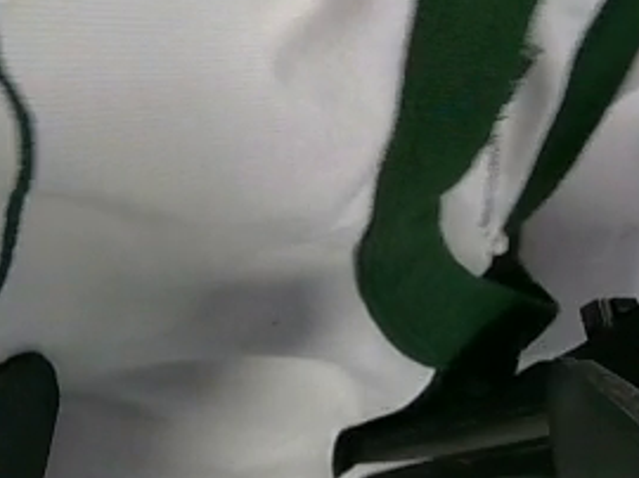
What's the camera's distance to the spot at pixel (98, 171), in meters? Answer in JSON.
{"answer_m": 0.126}
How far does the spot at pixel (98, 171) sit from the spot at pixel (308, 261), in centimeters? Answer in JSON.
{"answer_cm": 5.3}
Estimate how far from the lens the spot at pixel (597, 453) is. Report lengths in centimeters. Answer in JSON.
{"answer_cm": 12.3}
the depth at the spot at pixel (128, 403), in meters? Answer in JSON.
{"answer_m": 0.166}
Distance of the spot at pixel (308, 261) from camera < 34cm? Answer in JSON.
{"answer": true}
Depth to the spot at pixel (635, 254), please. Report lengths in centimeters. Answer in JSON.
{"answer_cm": 35.4}
